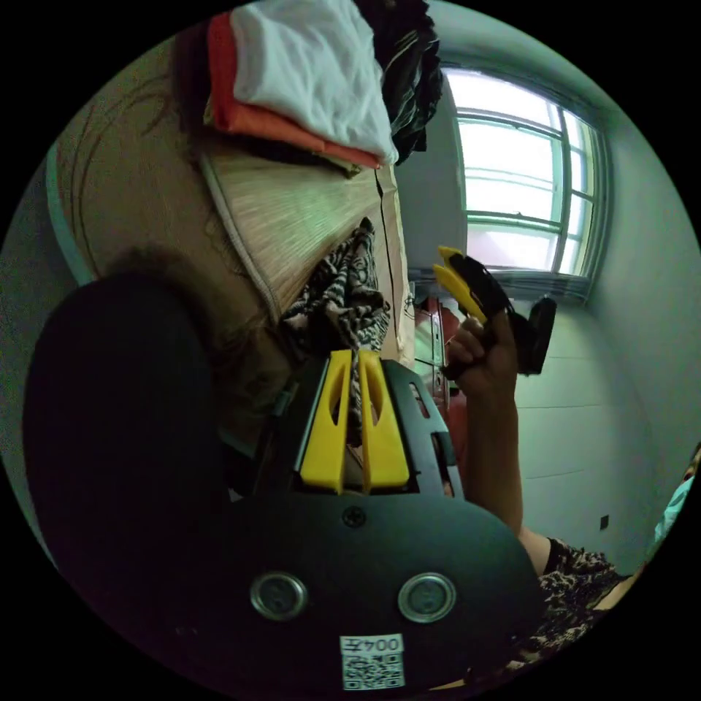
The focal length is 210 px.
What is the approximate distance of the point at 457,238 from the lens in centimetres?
247.9

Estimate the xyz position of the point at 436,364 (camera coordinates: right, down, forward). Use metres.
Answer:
(0.867, 0.062, 2.045)

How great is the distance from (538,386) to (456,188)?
263.7 centimetres

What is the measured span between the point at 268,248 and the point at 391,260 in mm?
1170

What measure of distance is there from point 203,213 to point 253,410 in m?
0.265

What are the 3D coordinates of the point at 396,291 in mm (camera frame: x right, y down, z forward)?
(325, -484, 1456)

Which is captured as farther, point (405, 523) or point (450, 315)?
point (450, 315)

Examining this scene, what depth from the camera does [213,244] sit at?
151 millimetres

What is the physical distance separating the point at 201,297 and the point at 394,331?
1329mm

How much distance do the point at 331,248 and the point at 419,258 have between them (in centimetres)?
303.5

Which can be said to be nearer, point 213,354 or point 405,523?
point 405,523

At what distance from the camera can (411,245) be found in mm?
2756

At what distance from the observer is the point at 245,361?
0.239 metres

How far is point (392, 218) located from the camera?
1.249 metres

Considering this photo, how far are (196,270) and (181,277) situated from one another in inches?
0.66

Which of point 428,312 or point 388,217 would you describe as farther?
point 428,312

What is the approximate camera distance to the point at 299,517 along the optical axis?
4.6cm

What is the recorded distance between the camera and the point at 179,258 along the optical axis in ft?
0.453

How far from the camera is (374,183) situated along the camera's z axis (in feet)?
2.486

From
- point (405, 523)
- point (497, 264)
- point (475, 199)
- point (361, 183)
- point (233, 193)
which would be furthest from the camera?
point (497, 264)

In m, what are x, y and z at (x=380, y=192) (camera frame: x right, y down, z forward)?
(0.141, -0.823, 0.835)

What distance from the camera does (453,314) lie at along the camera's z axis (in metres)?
2.772

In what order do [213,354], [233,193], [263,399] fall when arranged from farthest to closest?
[263,399], [213,354], [233,193]
